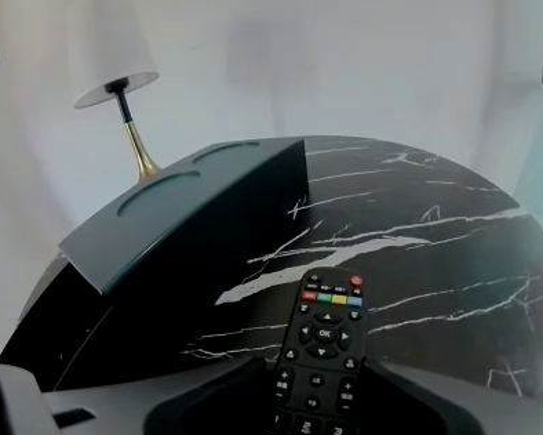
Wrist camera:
The range from the camera to the container at (186, 220) is 5.0 inches.
Along the camera's viewing axis, the black remote control at (317, 380) is 3.0 inches out.
The 3D distance between the black remote control at (317, 380) and the container at (186, 220) comes to 4.5 inches.
Measured from the camera, the spot at pixel (295, 286) is 5.8 inches away.
